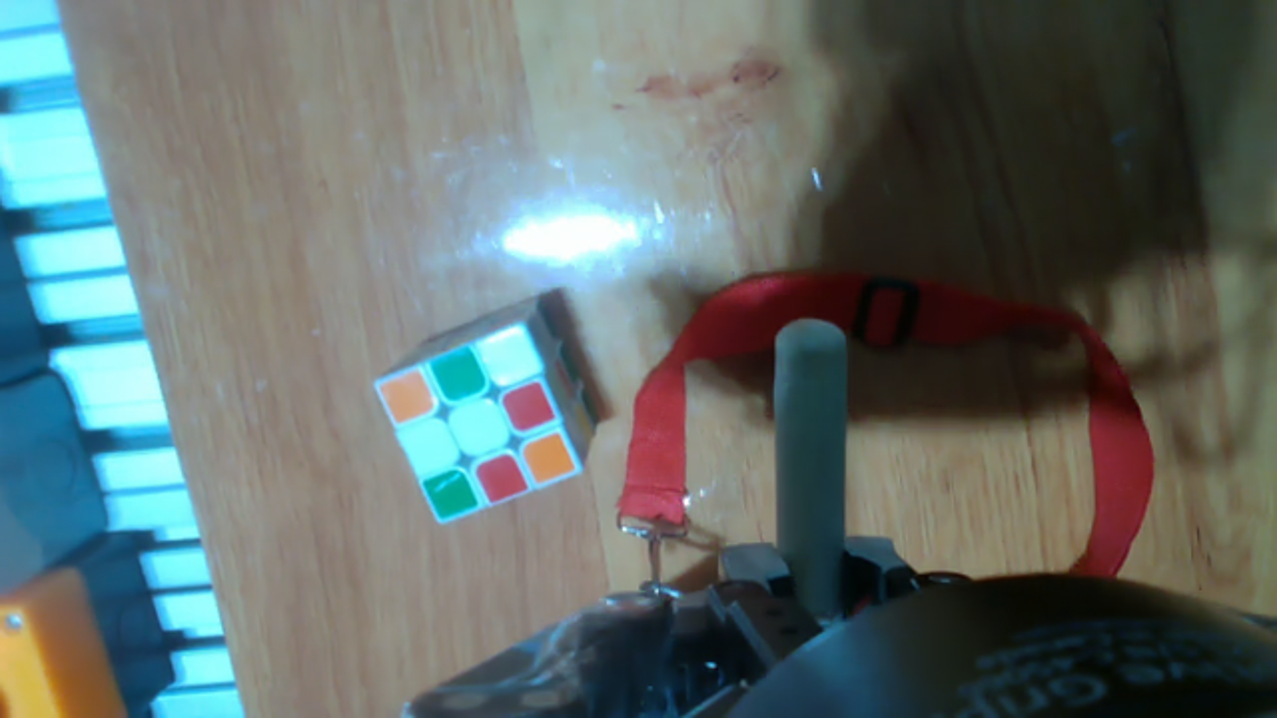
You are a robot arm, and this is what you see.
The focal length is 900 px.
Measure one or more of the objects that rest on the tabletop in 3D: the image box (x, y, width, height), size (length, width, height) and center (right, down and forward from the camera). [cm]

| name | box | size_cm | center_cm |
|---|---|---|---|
| rubik's cube | [375, 297, 222, 226] | [5.9, 5.9, 5.6] | [-5.0, 1.3, 32.8] |
| red strap | [619, 273, 534, 303] | [19.4, 10.6, 1.9] | [9.5, 2.3, 34.3] |

